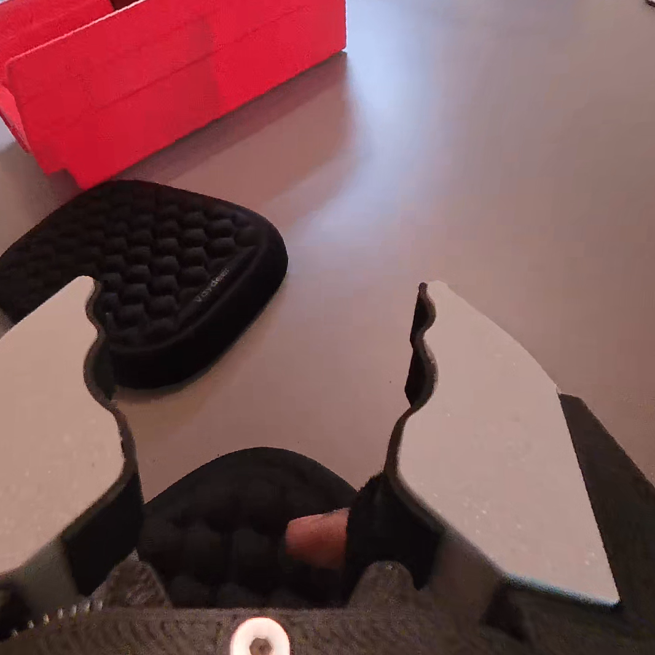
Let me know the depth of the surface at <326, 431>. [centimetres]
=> 20.0 cm
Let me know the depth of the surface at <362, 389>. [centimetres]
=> 21.1 cm
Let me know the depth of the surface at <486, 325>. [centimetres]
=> 11.2 cm
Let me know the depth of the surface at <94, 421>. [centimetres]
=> 7.7 cm
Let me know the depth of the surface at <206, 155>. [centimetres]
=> 36.3 cm
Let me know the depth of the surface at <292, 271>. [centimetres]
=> 26.4 cm
